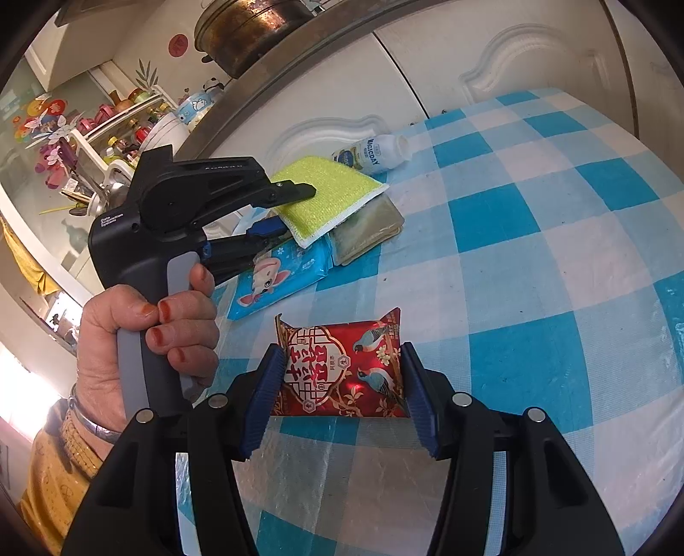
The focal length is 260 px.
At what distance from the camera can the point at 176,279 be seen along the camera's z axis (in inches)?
5.15

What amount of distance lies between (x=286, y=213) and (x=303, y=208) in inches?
0.65

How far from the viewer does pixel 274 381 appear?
0.101m

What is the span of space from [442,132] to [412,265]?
0.666 ft

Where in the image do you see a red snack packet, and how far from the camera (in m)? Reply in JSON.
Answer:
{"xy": [342, 368], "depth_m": 0.111}

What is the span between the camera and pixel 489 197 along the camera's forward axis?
0.161 metres

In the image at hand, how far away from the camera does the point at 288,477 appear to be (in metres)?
0.119

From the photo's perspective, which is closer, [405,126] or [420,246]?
[420,246]

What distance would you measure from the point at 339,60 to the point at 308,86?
0.200 feet

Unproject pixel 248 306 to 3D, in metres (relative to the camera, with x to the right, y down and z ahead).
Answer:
(-0.089, 0.022, 0.232)

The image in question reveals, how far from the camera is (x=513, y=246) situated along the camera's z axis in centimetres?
12.9

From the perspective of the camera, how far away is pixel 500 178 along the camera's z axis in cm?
16.4

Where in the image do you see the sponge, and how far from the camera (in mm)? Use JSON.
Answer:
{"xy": [329, 193], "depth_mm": 218}

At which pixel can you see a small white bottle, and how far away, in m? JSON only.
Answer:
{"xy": [372, 154], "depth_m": 0.233}

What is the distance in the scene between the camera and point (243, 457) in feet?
0.199

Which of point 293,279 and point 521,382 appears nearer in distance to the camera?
point 521,382

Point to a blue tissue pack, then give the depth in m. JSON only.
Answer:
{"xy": [278, 274], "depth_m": 0.233}

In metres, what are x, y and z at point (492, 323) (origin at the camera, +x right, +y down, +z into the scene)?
(0.073, 0.020, 0.113)

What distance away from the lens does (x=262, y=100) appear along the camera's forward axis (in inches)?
12.40

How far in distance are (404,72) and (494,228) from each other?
0.275 metres

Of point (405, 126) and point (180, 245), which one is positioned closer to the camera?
point (180, 245)
